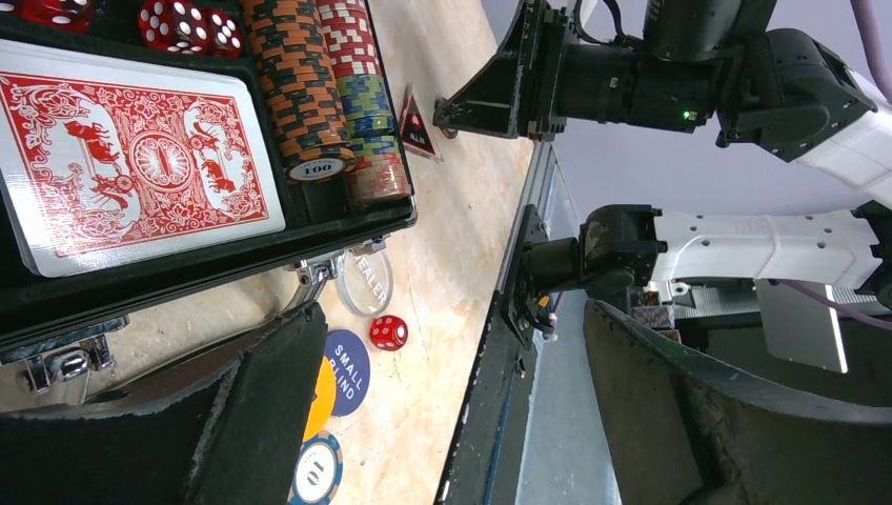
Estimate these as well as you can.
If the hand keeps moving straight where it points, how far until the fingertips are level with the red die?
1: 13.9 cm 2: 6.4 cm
2

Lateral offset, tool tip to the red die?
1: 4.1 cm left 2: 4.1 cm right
1

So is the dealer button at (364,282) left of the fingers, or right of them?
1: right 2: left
2

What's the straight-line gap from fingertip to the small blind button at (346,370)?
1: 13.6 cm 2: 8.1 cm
1

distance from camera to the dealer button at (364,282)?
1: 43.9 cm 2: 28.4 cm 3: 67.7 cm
2

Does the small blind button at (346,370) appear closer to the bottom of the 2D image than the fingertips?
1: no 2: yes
2

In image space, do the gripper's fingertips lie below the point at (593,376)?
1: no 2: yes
1

